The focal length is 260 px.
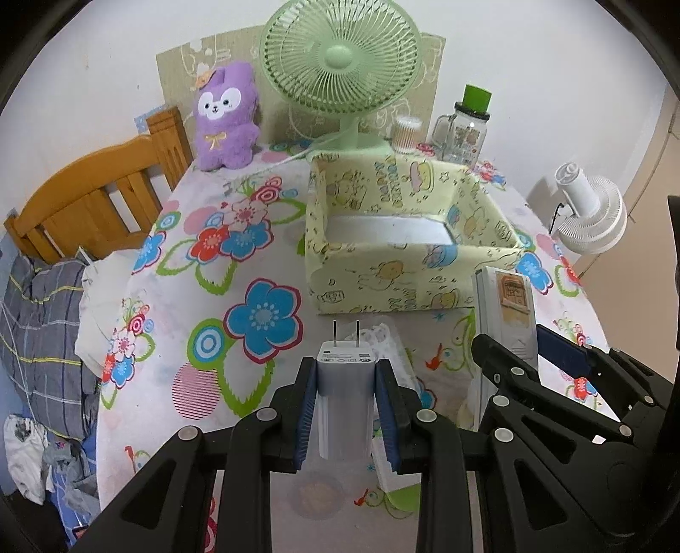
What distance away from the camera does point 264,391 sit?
8.65 inches

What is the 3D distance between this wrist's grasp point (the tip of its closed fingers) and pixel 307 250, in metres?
0.094

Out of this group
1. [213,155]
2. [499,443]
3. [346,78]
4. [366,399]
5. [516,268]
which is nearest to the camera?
[499,443]

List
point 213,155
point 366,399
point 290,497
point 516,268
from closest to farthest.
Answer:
1. point 366,399
2. point 290,497
3. point 516,268
4. point 213,155

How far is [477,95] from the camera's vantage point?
31.9 centimetres

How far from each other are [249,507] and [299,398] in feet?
0.148

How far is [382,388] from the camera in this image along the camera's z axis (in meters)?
0.094

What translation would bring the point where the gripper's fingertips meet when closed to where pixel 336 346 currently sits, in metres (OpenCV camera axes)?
(-0.003, -0.009, 0.005)

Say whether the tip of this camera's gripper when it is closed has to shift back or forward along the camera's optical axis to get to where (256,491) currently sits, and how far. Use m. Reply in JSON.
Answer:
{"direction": "back", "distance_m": 0.086}

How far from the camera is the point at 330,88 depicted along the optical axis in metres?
0.262

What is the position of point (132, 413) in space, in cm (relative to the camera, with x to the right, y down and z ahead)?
(-22.3, 12.3, 18.9)

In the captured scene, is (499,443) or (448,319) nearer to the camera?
(499,443)

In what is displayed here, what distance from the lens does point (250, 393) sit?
0.217 metres

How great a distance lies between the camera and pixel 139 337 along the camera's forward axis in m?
0.237

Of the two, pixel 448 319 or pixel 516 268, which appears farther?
pixel 516 268

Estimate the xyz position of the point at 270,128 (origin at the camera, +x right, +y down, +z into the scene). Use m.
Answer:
(-0.158, -0.370, 0.470)

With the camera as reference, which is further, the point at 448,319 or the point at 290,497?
the point at 448,319

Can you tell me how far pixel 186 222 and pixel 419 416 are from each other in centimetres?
41.1

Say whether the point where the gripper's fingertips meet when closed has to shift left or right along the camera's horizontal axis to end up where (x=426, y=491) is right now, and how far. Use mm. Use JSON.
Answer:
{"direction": "right", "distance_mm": 20}

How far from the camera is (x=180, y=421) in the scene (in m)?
0.194

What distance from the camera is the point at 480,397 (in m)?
0.132

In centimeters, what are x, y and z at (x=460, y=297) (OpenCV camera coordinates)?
(11.9, 0.0, 24.8)

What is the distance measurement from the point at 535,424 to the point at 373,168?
28.9 cm

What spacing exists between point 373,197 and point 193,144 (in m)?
0.462

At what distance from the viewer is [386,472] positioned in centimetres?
15.8

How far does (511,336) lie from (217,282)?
0.968 ft
